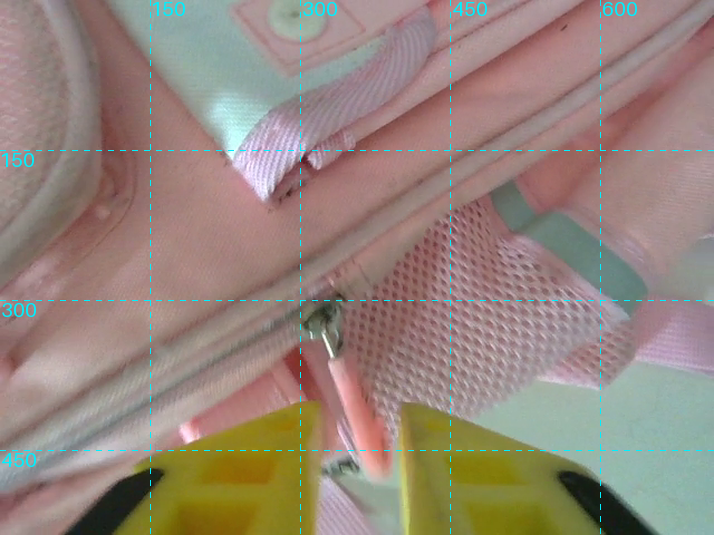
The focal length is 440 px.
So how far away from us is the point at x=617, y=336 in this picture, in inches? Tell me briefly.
5.6 in or so.
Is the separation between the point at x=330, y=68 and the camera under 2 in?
No.
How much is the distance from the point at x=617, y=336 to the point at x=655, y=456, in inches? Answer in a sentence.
That's roughly 3.0 in.
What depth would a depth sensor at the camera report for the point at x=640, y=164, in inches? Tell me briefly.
About 4.7 in from the camera.
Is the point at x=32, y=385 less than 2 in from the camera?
No.
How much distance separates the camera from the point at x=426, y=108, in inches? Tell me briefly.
Approximately 4.3 in.
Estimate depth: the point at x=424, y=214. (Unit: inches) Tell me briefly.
Around 4.2 in.
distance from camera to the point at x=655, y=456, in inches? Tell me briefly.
Looks like 7.0 in.
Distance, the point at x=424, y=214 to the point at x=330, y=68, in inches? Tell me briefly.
Roughly 1.6 in.
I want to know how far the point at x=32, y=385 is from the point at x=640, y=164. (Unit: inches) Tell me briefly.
6.2 in or so.
